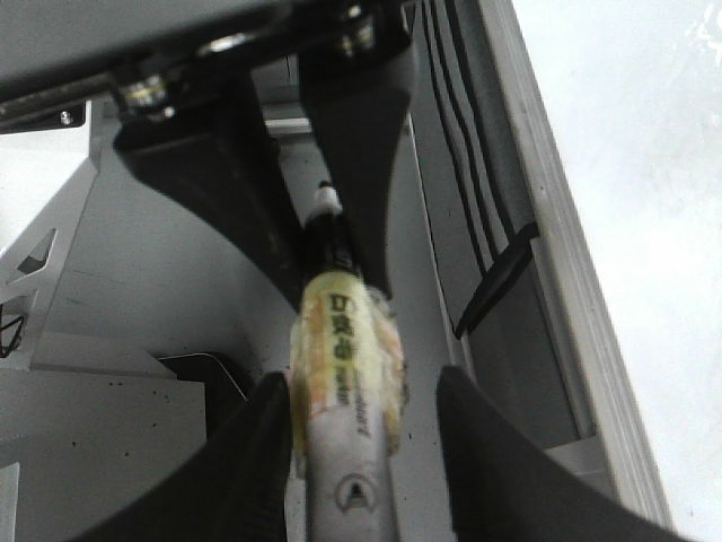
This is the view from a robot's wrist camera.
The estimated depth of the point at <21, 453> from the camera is 48.6 cm.
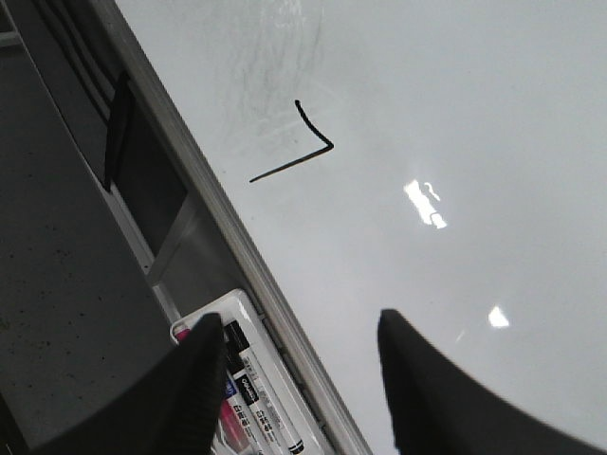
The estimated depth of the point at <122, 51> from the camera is 38.0 cm.
